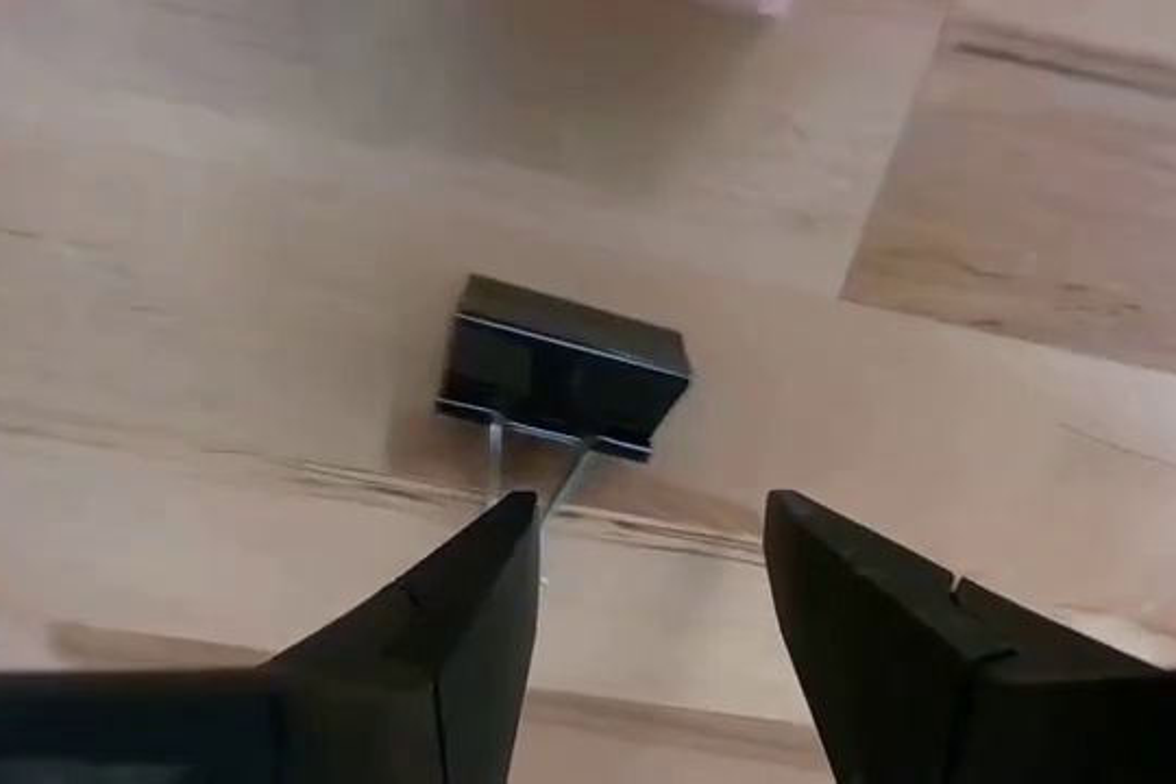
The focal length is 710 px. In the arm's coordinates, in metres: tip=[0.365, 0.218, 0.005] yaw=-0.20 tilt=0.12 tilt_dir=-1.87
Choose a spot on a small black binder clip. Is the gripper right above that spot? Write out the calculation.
Small black binder clip: pixel (565, 366)
Going straight down, the gripper lands at: (660, 470)
Gap right in the image ≈ -0.015 m
Gap up in the image ≈ 0.023 m
Image right, in the arm's axes = (cos(yaw), sin(yaw)) = (cos(-0.20), sin(-0.20)) = (0.980, -0.199)
Image up, in the arm's axes = (-sin(yaw), cos(yaw)) = (0.199, 0.980)
Move = gap right × image right + gap up × image up = -0.015 × (0.980, -0.199) + 0.023 × (0.199, 0.980) = (-0.010, 0.026) m
Goal = tip + move = (0.365, 0.218) + (-0.010, 0.026) = (0.355, 0.244) m
Length of the move = √((-0.010)² + 0.026²) = 0.028 m
Lined up (within 0.02 m)? 0.028 ≥ 0.02, so no
